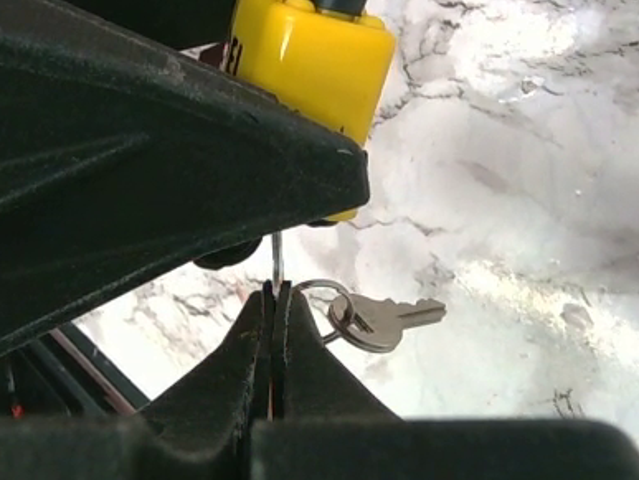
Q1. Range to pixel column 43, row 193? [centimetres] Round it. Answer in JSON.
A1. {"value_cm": 9}

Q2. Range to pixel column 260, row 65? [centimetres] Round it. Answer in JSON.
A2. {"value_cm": 10}

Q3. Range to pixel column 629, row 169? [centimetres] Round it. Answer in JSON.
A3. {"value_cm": 19}

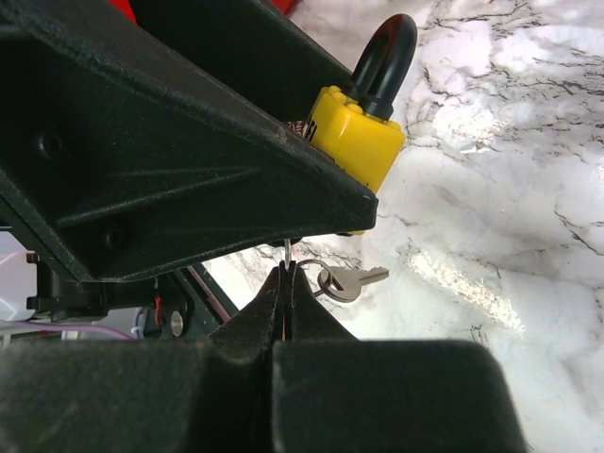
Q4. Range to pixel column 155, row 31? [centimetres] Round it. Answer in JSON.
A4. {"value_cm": 12}

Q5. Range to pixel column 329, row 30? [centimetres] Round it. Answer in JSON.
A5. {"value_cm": 28}

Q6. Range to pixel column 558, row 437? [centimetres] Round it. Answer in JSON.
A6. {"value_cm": 17}

